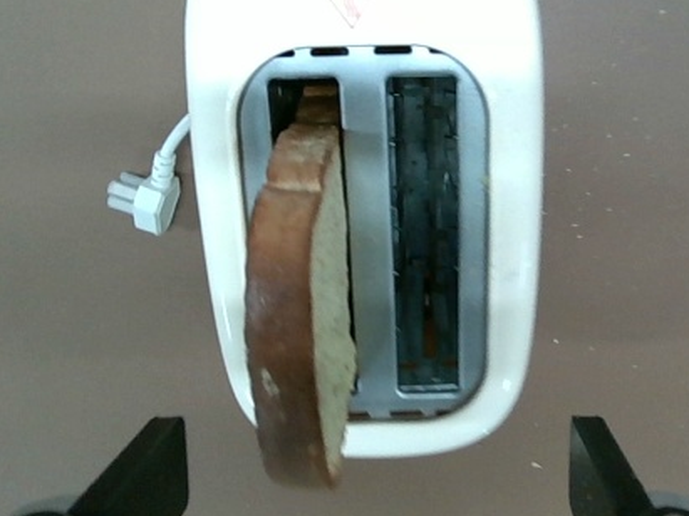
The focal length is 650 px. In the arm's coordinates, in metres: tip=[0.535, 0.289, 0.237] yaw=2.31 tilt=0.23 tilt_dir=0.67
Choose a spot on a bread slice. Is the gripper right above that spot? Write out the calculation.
Bread slice: at (302, 352)
Spot straight below the gripper: (397, 274)
Error right in the image ≈ -0.021 m
Error up in the image ≈ 0.016 m (measured in the arm's xy plane; from this camera angle, the point appears below the landing spot)
Image right, in the arm's axes = (cos(yaw), sin(yaw)) = (cos(2.31), sin(2.31)) = (-0.674, 0.739)
Image up, in the arm's axes = (-sin(yaw), cos(yaw)) = (-0.739, -0.674)
Move = error right * image right + error up * image up = -0.021 * (-0.674, 0.739) + 0.016 * (-0.739, -0.674) = (0.002, -0.026) m
Target = tip + move = (0.535, 0.289) + (0.002, -0.026) = (0.537, 0.263) m
Distance to move = sqrt(0.002^2 + (-0.026)^2) = 0.026 m
Lined up (within 0.02 m)? 0.026 >= 0.02, so no
